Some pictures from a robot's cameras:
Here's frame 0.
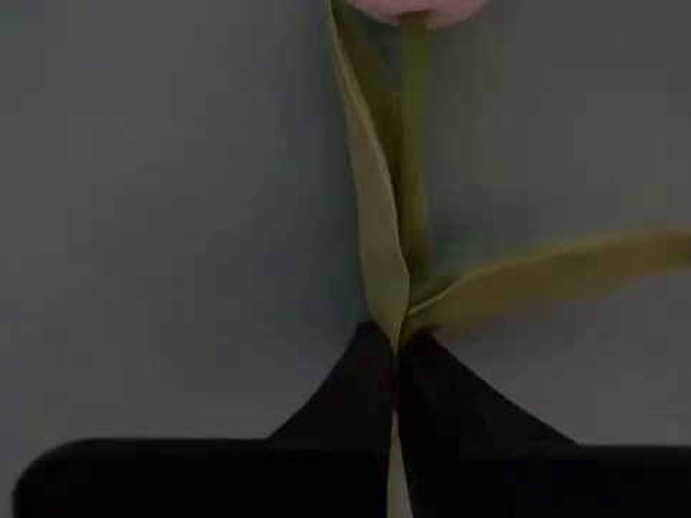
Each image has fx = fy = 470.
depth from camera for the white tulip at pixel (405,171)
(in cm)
About 9.7 centimeters
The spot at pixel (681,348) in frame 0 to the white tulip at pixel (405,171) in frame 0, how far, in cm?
About 7.6 centimeters
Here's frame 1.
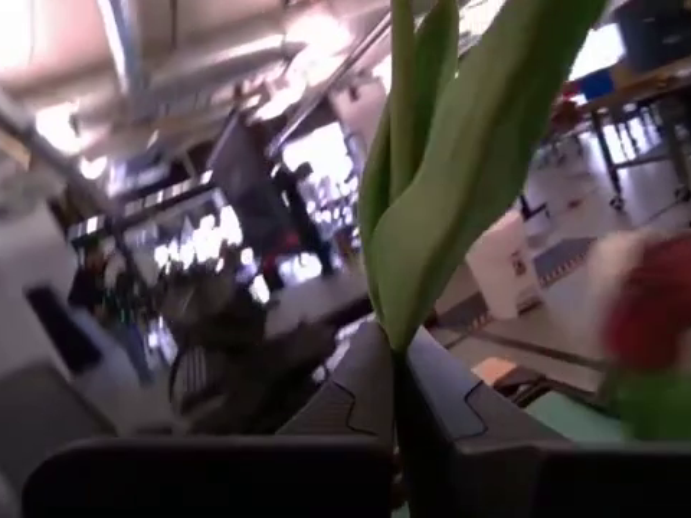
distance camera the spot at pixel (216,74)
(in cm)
About 466.2 centimeters
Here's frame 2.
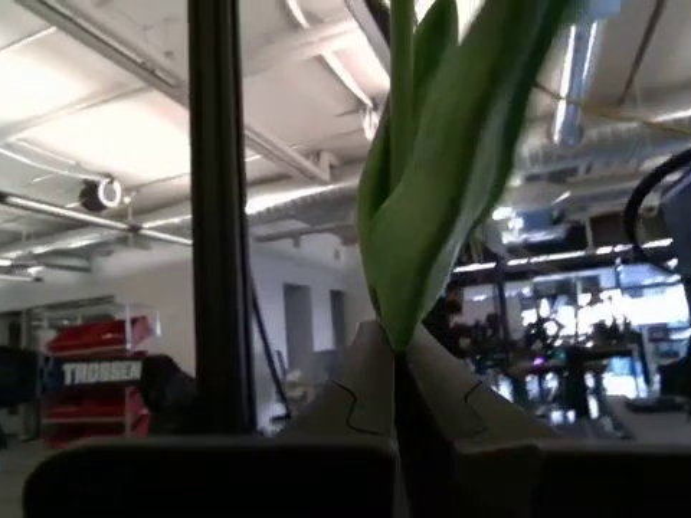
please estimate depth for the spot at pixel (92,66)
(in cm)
About 303.0 centimeters
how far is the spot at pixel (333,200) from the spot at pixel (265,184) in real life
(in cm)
About 73.2 centimeters
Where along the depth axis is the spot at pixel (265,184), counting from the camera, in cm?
About 494.5 centimeters
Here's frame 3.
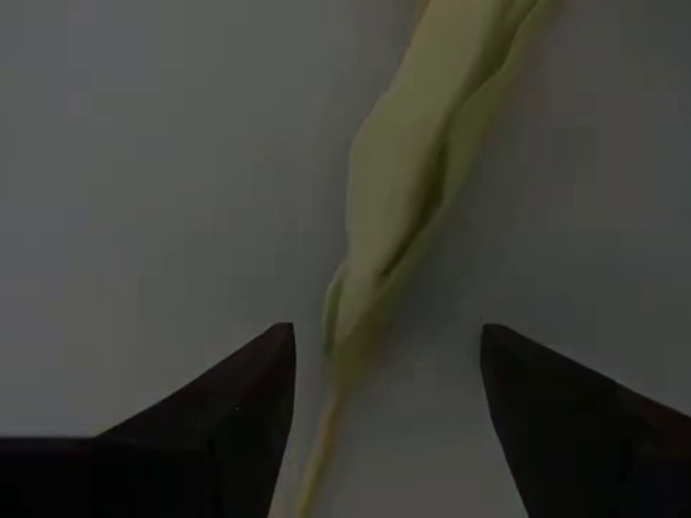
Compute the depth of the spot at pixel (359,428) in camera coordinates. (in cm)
About 12.3 centimeters
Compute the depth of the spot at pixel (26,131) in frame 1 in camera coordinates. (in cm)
About 294.1 centimeters
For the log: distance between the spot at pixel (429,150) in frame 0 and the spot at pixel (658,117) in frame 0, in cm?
About 4.6 centimeters
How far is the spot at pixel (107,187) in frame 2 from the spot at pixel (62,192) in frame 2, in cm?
About 47.0 centimeters
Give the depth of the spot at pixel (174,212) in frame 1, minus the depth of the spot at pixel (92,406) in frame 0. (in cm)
484.6 centimeters
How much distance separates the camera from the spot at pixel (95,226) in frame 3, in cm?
About 12.9 centimeters
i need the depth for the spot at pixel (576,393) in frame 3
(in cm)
About 7.1 centimeters
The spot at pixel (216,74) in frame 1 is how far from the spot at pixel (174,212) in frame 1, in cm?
About 147.7 centimeters
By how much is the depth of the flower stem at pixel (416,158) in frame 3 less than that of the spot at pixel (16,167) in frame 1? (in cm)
432.8 centimeters
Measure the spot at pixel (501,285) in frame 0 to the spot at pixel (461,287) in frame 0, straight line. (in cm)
About 0.9 centimeters
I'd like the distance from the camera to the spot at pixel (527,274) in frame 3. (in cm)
About 10.9 centimeters
